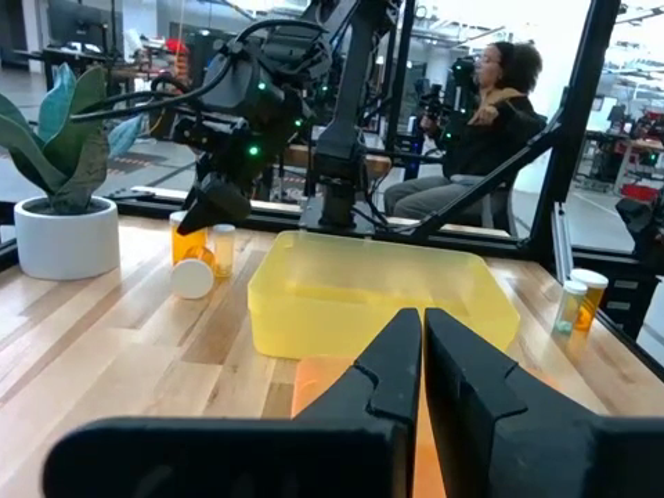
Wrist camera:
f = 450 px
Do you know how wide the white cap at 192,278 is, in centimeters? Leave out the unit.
4.7
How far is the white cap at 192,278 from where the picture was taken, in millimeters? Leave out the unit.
509
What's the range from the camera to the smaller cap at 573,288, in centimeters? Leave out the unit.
55.4
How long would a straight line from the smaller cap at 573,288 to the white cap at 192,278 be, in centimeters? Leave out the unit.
45.5
